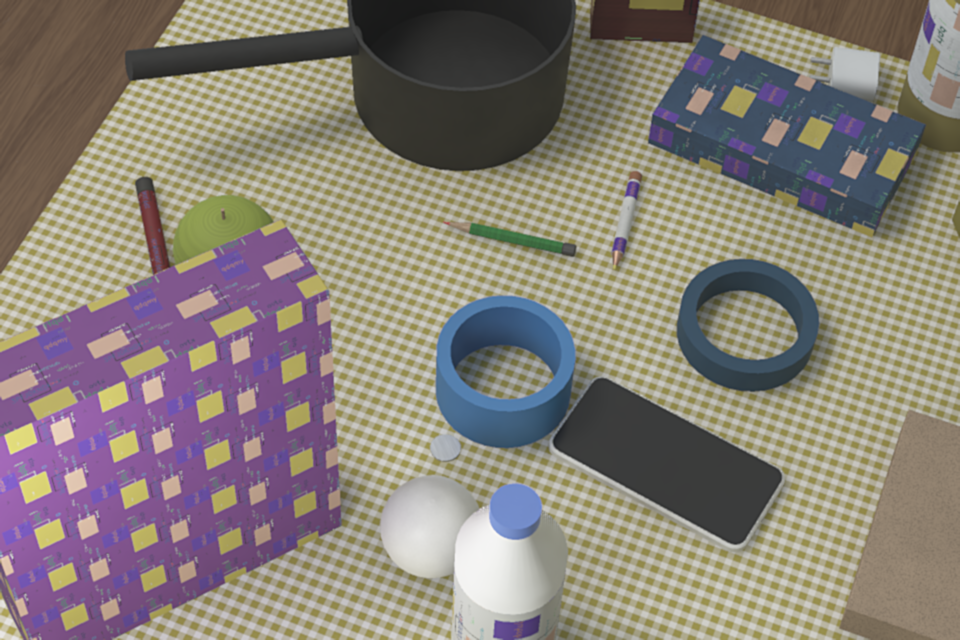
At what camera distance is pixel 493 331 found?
1413 millimetres

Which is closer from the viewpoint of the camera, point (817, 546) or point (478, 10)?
point (817, 546)

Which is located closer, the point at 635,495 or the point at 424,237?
the point at 635,495

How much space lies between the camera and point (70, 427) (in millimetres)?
1083

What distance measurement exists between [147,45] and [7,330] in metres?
1.474

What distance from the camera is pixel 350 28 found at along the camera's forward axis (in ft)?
4.820

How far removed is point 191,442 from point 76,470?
0.073 meters

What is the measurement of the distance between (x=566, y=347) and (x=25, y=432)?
432mm

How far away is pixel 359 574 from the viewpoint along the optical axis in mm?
1322

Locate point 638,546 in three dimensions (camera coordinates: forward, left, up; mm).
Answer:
(1340, -106, -151)

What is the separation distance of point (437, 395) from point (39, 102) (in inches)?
60.50

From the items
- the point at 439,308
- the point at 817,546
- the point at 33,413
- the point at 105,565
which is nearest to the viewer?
the point at 33,413

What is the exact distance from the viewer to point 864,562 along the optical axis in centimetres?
130.4

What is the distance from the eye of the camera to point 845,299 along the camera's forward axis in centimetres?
146.1

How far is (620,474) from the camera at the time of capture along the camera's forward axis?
1.362m

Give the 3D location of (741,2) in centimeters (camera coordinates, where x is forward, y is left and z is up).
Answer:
(291.9, -38.0, 46.2)

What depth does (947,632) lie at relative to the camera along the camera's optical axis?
50.30 inches
